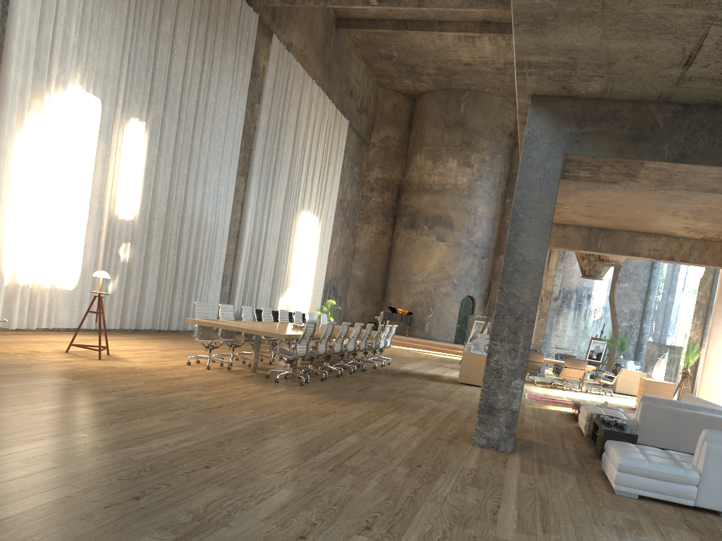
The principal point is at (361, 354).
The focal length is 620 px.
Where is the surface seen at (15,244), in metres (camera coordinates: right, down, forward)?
(-5.77, -1.83, 10.34)

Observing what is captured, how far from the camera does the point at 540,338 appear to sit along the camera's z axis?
1997 cm

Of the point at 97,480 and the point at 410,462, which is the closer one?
the point at 97,480

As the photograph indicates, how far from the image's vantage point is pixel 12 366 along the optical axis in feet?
24.3

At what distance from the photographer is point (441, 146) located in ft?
91.4

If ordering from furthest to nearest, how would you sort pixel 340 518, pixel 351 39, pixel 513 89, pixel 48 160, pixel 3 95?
pixel 513 89 → pixel 351 39 → pixel 48 160 → pixel 3 95 → pixel 340 518

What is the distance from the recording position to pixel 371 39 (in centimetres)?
2381

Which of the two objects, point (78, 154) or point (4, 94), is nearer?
point (4, 94)

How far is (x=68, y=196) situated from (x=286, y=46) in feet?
34.7

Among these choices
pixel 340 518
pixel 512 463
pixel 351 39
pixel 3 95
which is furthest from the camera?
pixel 351 39

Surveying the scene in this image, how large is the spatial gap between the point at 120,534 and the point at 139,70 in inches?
470

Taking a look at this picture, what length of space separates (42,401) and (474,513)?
4.14 meters

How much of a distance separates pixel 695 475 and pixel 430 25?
67.0 feet

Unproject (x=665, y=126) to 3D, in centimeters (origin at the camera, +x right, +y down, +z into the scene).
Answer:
(310, -232, 630)

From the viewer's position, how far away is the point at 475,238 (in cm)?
2808

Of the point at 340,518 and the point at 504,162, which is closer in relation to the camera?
the point at 340,518

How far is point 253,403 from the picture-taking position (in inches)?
291

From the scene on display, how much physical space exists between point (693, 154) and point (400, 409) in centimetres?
465

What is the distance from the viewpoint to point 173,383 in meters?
7.96

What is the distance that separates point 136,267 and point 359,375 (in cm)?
554

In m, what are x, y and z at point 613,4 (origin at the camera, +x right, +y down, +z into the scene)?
(1.88, -2.61, 4.63)

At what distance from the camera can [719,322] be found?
1315 cm

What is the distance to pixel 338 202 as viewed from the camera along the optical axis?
85.5 feet
